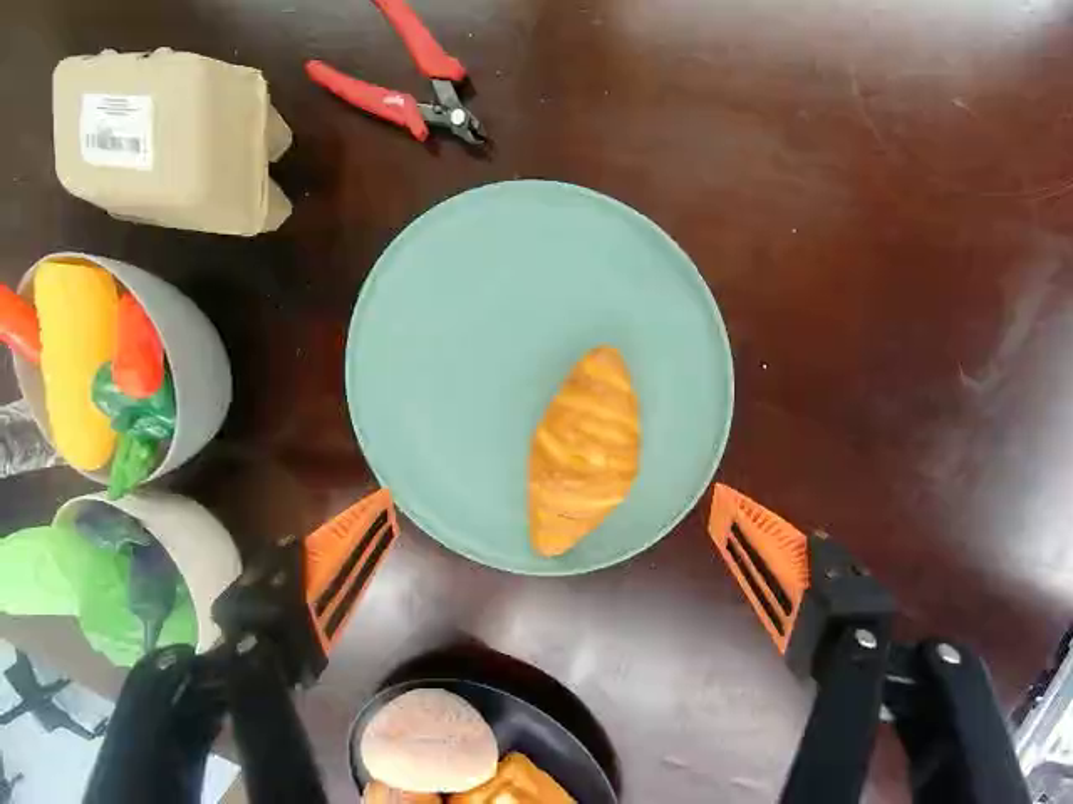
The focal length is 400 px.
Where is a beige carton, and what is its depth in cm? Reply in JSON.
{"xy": [166, 141], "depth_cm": 21.6}
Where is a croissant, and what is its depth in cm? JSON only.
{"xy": [585, 454], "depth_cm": 23.1}
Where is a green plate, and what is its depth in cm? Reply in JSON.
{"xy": [446, 317], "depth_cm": 26.6}
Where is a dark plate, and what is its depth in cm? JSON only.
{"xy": [585, 756], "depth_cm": 32.6}
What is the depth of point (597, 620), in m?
0.31
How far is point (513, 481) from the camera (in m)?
0.28
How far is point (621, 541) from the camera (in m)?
0.28
